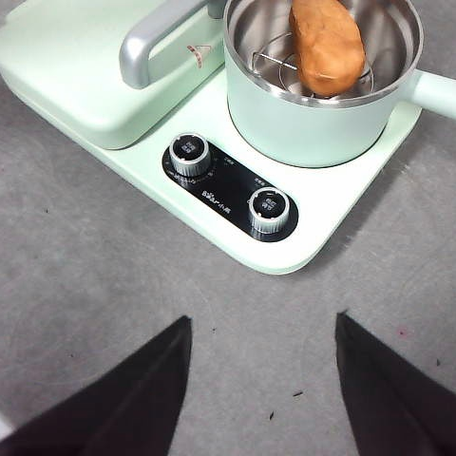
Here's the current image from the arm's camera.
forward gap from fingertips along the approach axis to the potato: 26.0 centimetres
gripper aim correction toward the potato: right 5.1 centimetres and up 8.4 centimetres
